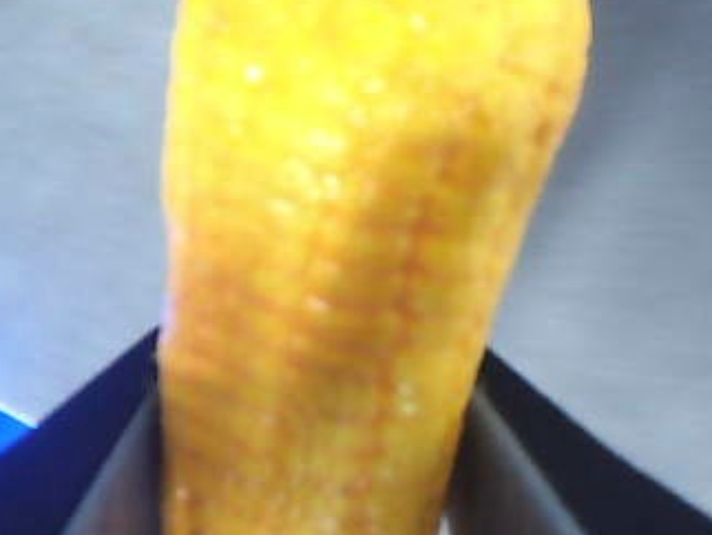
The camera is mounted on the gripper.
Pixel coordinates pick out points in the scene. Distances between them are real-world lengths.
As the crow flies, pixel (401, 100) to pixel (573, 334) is twenty-three centimetres.
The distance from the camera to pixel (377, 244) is nine centimetres.
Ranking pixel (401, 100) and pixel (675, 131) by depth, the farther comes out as pixel (675, 131).
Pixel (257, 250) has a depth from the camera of nine centimetres.
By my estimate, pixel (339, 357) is ten centimetres from the camera.
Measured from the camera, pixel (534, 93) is nine centimetres away.
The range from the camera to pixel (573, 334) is thirty-one centimetres.
